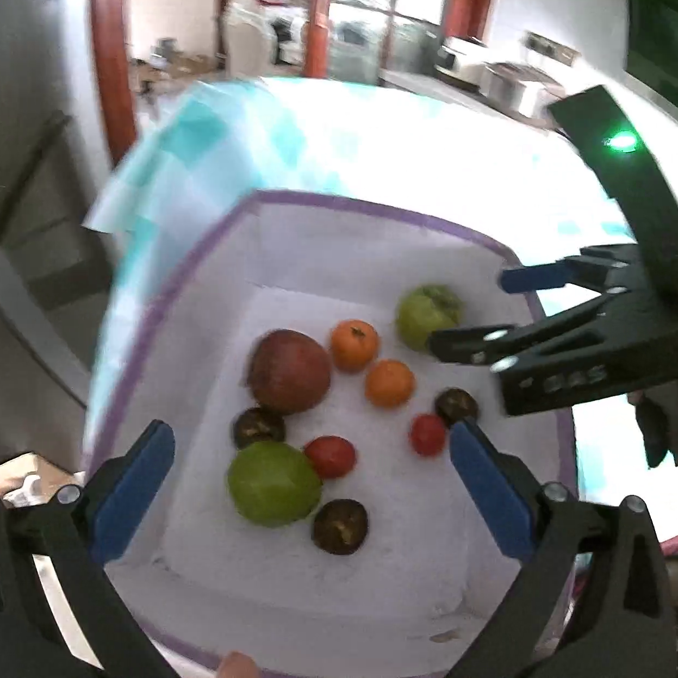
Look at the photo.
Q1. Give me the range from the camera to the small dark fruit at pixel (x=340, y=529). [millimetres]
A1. 204 mm or so.

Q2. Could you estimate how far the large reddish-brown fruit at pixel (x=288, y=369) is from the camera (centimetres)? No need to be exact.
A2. 24 cm or so.

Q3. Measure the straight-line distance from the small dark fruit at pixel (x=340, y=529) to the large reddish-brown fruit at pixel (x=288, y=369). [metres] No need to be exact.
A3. Looks like 0.12 m.

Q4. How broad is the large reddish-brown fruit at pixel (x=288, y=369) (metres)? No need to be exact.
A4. About 0.06 m across.

